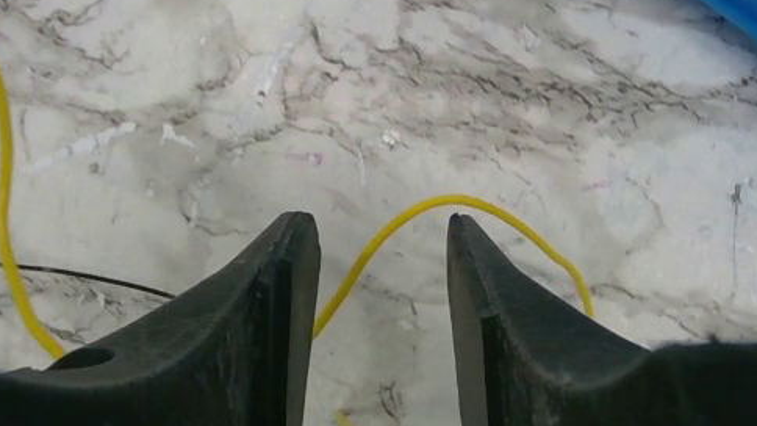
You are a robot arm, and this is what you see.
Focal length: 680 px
Q1. In the approach direction, what's the distance between the fingertips and the marble? Measure in cm. Leave out the unit.
A1. 15.1

Q2. Quick one: lateral offset from the jaws to the marble? Measure in cm. Leave out the unit. Positive means left.
A2. 3.1

